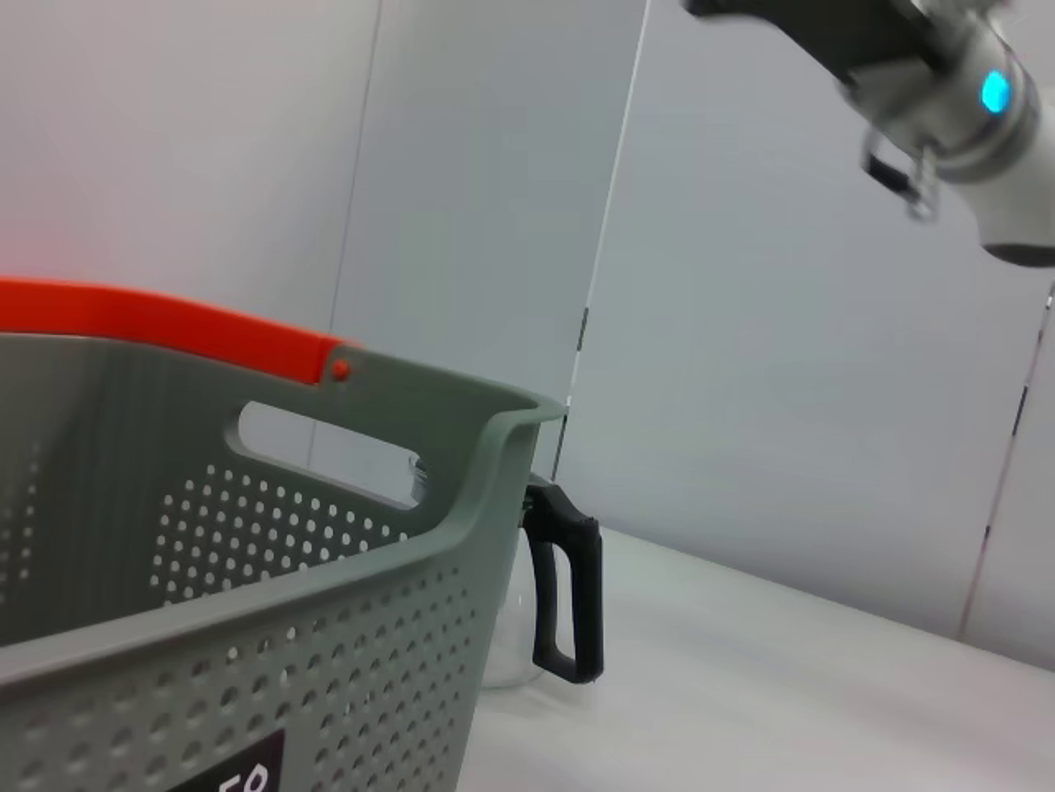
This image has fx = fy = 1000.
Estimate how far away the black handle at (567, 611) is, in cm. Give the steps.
Physical size: about 10.7 cm
Edge pixels: (558, 487), (573, 681)
Size in the image = sqrt((573 - 558)^2 + (681 - 487)^2) = 195 px
Distance = focal length * physical size / size in the image = 1000 * 10.7 / 195 = 54.9 cm
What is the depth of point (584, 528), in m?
0.55
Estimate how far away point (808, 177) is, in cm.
86.9
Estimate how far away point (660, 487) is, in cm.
96.1
